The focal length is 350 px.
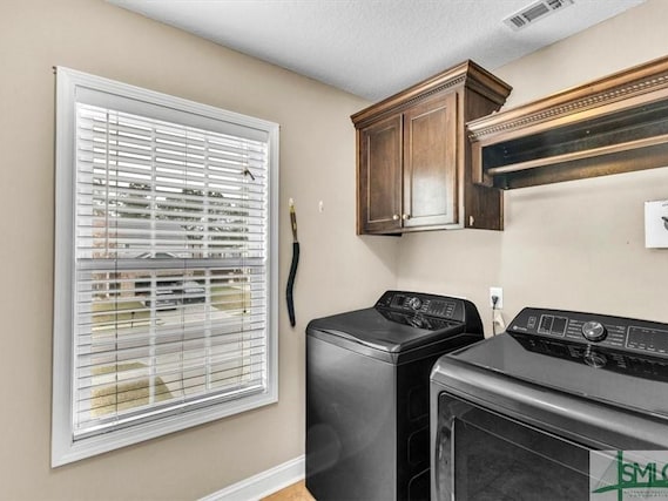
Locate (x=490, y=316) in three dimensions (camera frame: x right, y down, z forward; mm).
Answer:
(891, 375, 1972)

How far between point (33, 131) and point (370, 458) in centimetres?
197

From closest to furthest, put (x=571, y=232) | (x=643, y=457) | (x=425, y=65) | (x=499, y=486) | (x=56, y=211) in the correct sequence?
(x=643, y=457) → (x=499, y=486) → (x=56, y=211) → (x=571, y=232) → (x=425, y=65)

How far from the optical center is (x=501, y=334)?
1618 millimetres

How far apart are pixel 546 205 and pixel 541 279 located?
38 centimetres

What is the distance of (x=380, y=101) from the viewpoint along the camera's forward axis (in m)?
2.21

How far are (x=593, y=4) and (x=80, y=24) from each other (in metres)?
2.17

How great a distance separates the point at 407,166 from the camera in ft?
6.48

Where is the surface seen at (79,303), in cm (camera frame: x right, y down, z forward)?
(-107, 22, 145)

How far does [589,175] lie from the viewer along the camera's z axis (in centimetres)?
160

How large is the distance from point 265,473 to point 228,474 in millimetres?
226

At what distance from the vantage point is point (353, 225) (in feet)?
7.69

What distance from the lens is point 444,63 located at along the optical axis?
1957 millimetres

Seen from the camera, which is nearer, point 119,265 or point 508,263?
point 119,265

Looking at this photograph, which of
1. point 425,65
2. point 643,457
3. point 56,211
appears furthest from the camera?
point 425,65

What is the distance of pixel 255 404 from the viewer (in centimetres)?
190

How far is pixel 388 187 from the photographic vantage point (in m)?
2.13

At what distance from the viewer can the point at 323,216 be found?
2.19 m

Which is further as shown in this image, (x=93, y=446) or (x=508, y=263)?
(x=508, y=263)

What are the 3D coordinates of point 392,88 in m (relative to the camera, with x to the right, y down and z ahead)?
(0.39, -1.06, 2.27)

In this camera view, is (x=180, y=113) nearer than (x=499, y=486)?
No

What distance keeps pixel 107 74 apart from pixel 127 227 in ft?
2.19

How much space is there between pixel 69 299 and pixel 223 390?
33.0 inches
